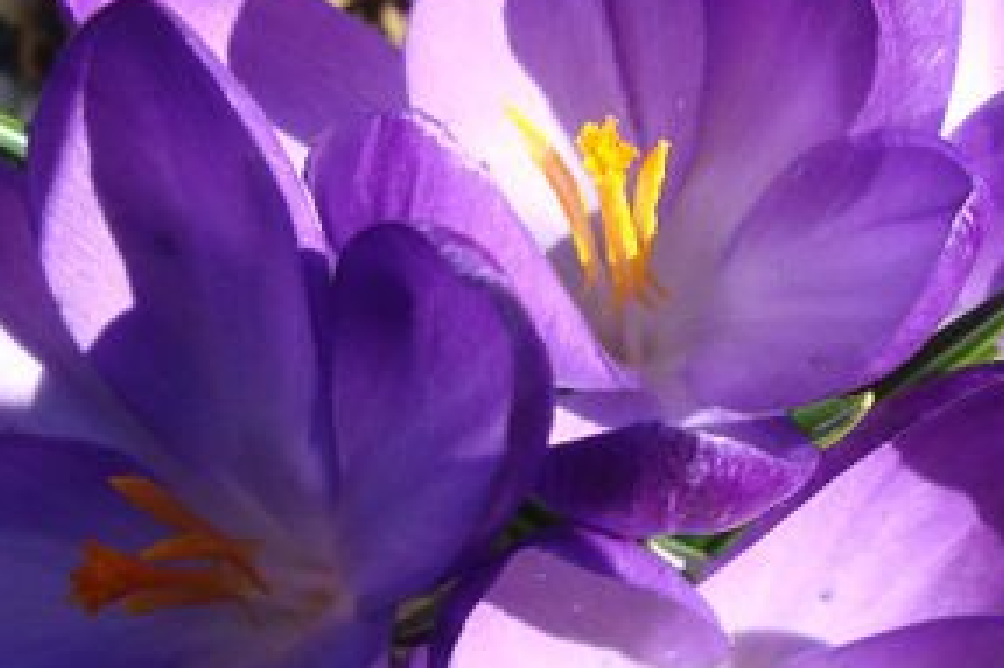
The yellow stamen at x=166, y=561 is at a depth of 7.8 inches.
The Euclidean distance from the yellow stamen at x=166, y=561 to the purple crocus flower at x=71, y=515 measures 0.4 inches.
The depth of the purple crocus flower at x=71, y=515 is 8.1 inches.
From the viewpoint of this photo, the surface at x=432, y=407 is 7.2 inches away.
